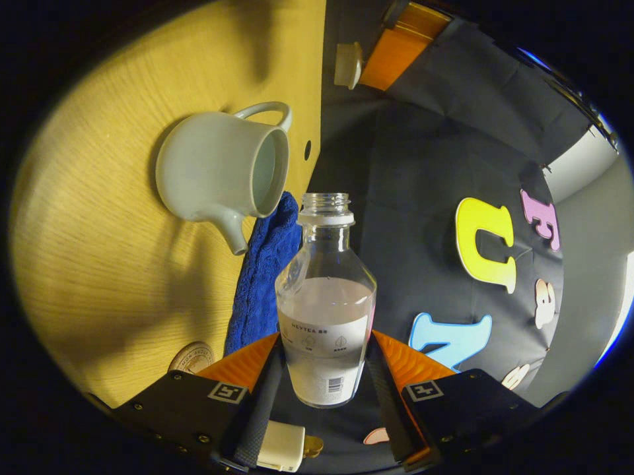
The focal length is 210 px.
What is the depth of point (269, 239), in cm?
31.3
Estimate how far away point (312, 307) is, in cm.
9.7
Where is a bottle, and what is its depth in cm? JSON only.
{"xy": [327, 281], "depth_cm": 10.0}
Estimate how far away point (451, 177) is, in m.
0.645
